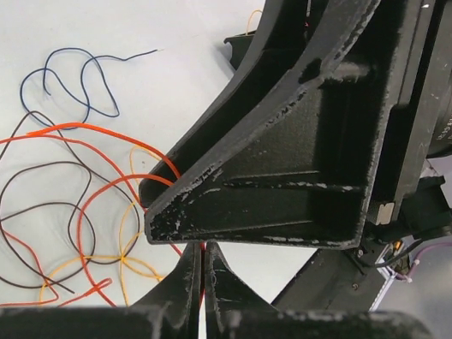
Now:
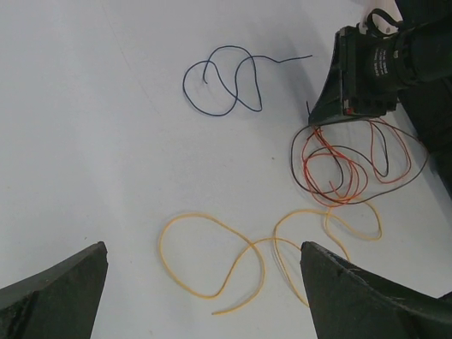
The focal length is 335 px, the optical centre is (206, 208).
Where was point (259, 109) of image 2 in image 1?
[116, 113]
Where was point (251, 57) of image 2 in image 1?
[94, 59]
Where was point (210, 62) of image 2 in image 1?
[47, 69]
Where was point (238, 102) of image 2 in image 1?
[91, 110]
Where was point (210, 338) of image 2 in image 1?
out of view
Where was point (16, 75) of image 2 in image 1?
out of view
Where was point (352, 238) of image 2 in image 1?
hidden
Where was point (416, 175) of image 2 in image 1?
hidden
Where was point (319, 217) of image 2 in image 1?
hidden
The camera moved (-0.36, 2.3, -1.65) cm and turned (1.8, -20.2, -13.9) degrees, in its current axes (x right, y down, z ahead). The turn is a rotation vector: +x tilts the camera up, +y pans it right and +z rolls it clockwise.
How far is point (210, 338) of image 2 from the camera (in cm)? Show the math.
Same point in image 1: out of view, so can't triangulate
Estimated depth ≈ 36.3 cm
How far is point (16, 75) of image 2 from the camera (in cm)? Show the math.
Same point in image 1: out of view, so can't triangulate
Estimated depth ≈ 40.4 cm
